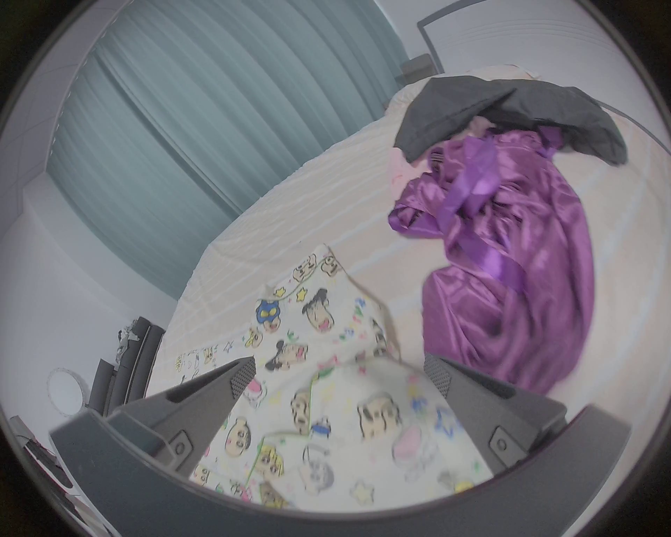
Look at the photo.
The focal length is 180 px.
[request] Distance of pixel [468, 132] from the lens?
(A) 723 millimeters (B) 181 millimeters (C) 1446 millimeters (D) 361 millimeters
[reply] B
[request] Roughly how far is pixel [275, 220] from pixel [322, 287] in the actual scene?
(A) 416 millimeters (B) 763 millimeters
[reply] A
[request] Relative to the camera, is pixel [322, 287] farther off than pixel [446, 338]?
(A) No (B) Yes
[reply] B
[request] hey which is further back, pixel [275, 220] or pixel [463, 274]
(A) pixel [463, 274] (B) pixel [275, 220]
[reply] B
